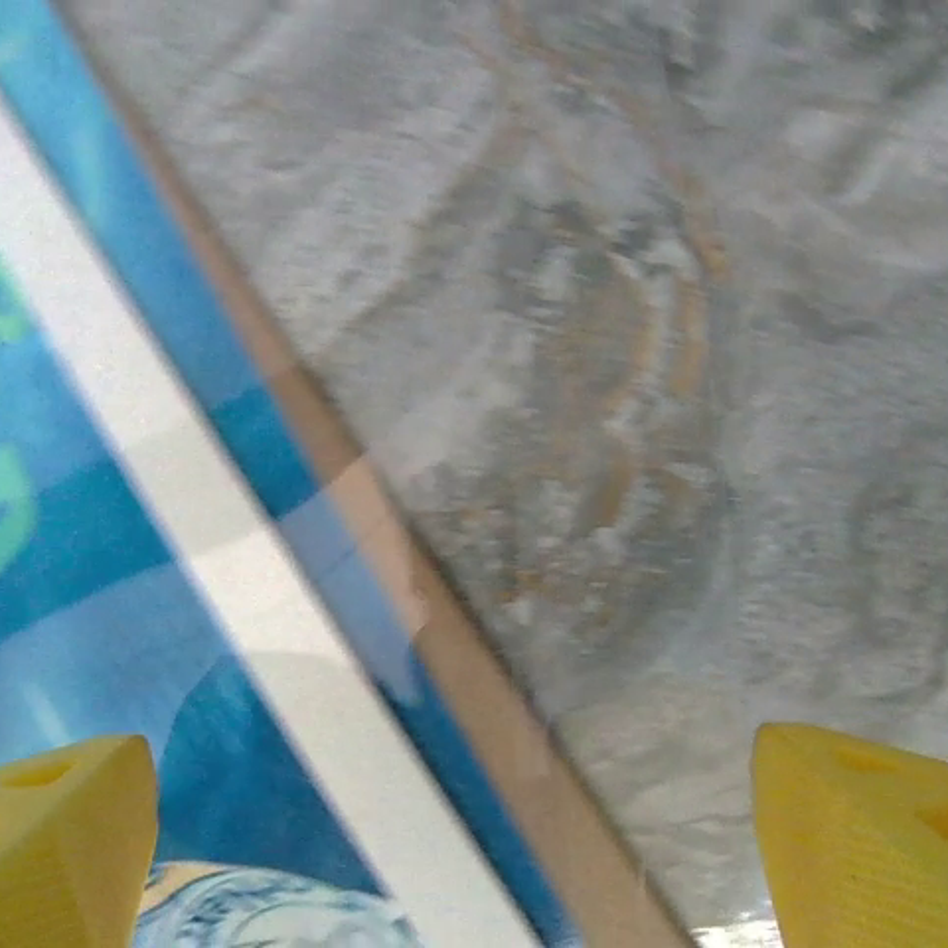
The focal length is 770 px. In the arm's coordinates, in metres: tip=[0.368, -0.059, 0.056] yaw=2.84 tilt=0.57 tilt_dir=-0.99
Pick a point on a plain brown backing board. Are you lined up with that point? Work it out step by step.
Plain brown backing board: pixel (461, 652)
Going straight down, the gripper lands at: (561, 661)
Offset right in the picture ≈ -0.019 m
Offset up in the picture ≈ -0.001 m
Picture right, in the arm's axes = (cos(yaw), sin(yaw)) = (cos(2.84), sin(2.84)) = (-0.955, 0.297)
Picture up, in the arm's axes = (-sin(yaw), cos(yaw)) = (-0.297, -0.955)
Move = offset right * picture right + offset up * picture up = -0.019 * (-0.955, 0.297) + (-0.001) * (-0.297, -0.955) = (0.018, -0.005) m
Goal = tip + move = (0.368, -0.059) + (0.018, -0.005) = (0.386, -0.064) m
Distance to move = sqrt(0.018^2 + (-0.005)^2) = 0.019 m
Lined up (within 0.02 m)? 0.019 < 0.02, so yes
